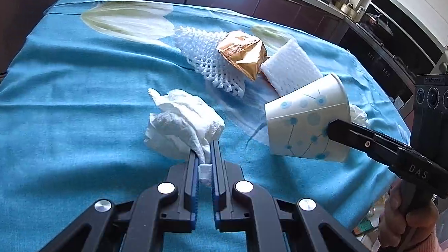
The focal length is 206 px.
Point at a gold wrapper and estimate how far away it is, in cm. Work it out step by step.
Pixel: (242, 55)
Edge pixels: (226, 36), (261, 64)
Size in pixels = √((261 - 226)² + (64 - 36)²) = 45 px
Actual size ≈ 6.1 cm
Distance from the camera = focal length × actual size / size in pixels = 206 × 6.1 / 45 = 27.9 cm
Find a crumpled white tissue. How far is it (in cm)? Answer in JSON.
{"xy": [182, 125], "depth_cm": 11.5}
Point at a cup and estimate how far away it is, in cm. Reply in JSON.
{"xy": [307, 123], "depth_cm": 15.7}
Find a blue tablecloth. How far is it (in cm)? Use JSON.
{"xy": [67, 97], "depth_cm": 16.6}
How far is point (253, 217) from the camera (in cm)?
6.1
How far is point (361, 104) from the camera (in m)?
0.369
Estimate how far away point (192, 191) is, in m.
0.076
